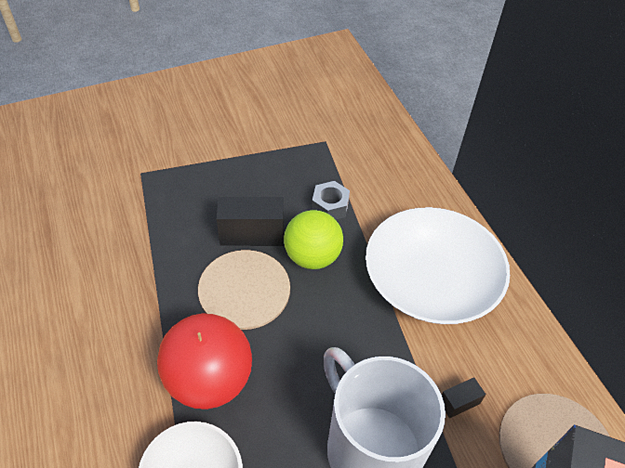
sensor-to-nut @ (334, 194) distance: 71.6 cm
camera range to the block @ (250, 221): 64.5 cm
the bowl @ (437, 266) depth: 66.6 cm
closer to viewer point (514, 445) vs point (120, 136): point (514, 445)
